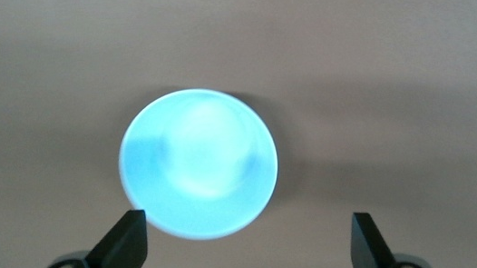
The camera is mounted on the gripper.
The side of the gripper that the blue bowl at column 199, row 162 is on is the left.
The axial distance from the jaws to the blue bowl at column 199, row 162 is 144 mm.
